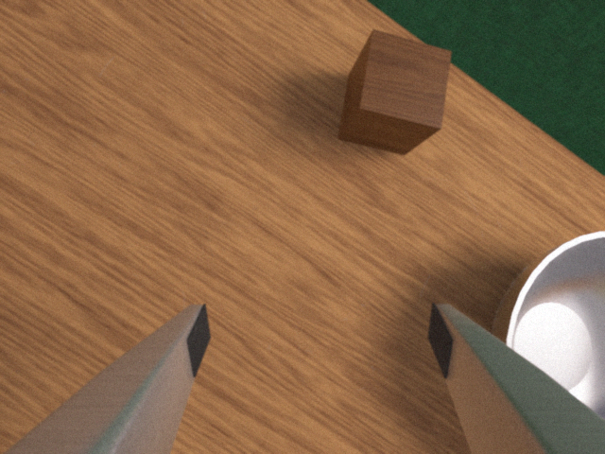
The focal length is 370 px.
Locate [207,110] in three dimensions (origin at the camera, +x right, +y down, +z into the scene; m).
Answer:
(-0.072, -0.088, 0.281)

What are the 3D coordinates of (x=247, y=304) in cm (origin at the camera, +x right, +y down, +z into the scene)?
(-4.0, 5.5, 26.8)

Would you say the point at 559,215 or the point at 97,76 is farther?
the point at 559,215

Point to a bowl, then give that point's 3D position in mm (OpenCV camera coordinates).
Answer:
(561, 317), at (211, 73, 303)

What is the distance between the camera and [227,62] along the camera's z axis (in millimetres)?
288

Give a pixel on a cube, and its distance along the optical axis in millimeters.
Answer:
(394, 94), 244 millimeters

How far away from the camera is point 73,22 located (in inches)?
10.73

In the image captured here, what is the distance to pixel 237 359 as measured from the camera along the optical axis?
262mm

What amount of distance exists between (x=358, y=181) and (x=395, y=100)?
7.0 cm

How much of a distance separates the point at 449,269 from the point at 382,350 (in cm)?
8.4

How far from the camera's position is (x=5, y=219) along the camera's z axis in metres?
0.249

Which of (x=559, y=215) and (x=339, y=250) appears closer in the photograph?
(x=339, y=250)

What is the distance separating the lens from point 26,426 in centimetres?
23.7

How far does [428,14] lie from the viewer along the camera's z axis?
629mm

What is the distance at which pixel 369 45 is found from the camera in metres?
0.249

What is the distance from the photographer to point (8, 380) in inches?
9.37

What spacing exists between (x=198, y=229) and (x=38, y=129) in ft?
0.427

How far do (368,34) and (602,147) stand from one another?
23.24 inches

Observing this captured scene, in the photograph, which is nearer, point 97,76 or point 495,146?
point 97,76
